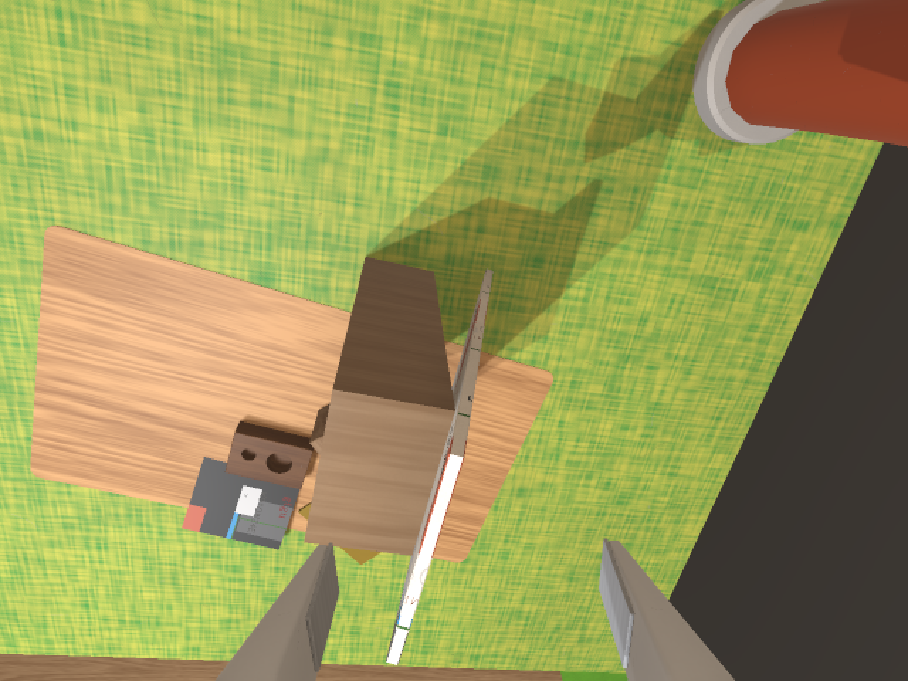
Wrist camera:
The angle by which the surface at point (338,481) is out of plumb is 90 deg.
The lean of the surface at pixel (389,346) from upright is 0 deg.
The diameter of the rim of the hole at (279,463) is 2 centimetres.
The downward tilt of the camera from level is 65 deg.
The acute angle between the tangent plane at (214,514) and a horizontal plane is 13 deg.
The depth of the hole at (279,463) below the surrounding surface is 1 centimetre.
